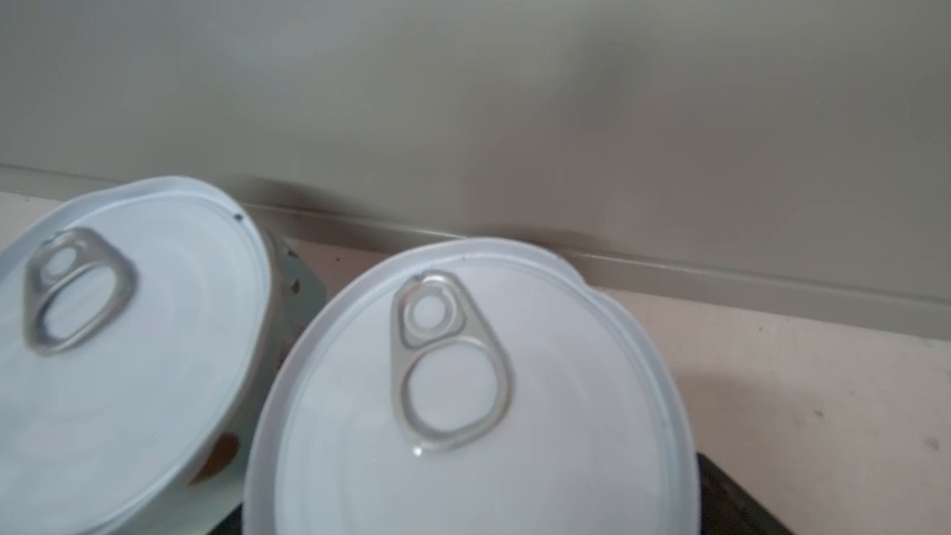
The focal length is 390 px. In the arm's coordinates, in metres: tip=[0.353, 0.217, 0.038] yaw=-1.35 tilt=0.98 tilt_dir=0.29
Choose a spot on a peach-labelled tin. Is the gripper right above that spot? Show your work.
Peach-labelled tin: pixel (468, 419)
Spot straight below the gripper: (485, 476)
Error right in the image ≈ 0.000 m
Error up in the image ≈ 0.008 m
Image right, in the arm's axes = (cos(yaw), sin(yaw)) = (cos(-1.35), sin(-1.35)) = (0.219, -0.976)
Image up, in the arm's axes = (-sin(yaw), cos(yaw)) = (0.976, 0.219)
Move = error right · image right + error up · image up = 0.000 · (0.219, -0.976) + 0.008 · (0.976, 0.219) = (0.008, 0.002) m
New position = tip + move = (0.353, 0.217) + (0.008, 0.002) = (0.361, 0.219) m
Length of the move = √(0.008² + 0.002²) = 0.008 m
Lined up (within 0.02 m)? 0.008 < 0.02, so yes
